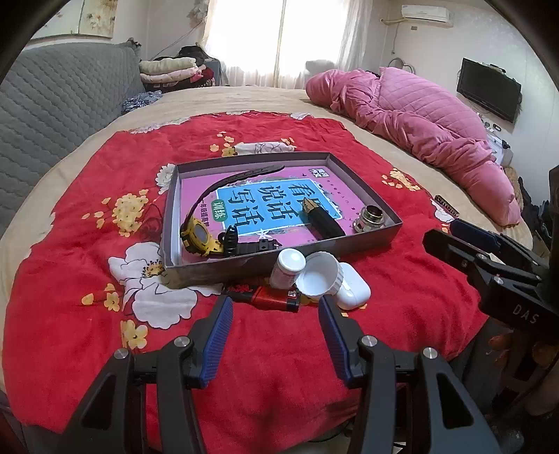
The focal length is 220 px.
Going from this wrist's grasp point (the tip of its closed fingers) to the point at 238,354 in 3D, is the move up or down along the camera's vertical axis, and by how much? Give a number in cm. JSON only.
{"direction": "down", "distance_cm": 6.1}

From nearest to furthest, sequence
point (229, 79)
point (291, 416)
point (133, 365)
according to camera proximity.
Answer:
point (133, 365)
point (291, 416)
point (229, 79)

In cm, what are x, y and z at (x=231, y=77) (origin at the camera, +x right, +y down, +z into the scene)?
(-58.9, -215.4, 210.0)

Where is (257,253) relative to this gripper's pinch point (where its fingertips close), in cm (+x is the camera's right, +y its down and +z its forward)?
(-1.9, -2.6, 7.6)

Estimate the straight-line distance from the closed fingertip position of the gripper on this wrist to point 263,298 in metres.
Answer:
0.081

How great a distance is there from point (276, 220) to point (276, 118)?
0.531 meters

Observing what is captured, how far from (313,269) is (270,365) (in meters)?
0.112

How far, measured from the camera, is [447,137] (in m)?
0.562

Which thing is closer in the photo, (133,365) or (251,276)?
(133,365)

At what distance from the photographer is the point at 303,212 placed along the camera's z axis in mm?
306

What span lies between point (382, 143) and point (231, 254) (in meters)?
0.767

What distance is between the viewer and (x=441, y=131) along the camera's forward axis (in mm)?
576

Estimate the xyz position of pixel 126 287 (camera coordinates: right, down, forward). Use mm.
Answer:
(-149, 43, 170)

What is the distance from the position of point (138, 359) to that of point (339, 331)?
0.286ft

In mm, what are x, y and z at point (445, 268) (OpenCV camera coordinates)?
(261, 38, 256)

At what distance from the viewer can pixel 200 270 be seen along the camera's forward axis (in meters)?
0.200

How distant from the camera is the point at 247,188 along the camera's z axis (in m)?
0.335

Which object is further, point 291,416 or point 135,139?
point 135,139

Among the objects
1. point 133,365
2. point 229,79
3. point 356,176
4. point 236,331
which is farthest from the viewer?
point 229,79

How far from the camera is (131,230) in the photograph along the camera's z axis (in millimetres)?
268

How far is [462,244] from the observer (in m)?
0.104

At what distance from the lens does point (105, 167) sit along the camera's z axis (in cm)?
36.4

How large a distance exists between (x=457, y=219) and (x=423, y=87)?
3.420ft

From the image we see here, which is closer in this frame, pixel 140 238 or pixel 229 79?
pixel 140 238

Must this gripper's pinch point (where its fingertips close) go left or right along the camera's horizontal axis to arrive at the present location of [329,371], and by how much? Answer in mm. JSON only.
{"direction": "right", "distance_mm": 46}

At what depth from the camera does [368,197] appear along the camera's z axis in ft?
1.076

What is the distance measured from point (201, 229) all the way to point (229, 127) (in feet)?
1.404
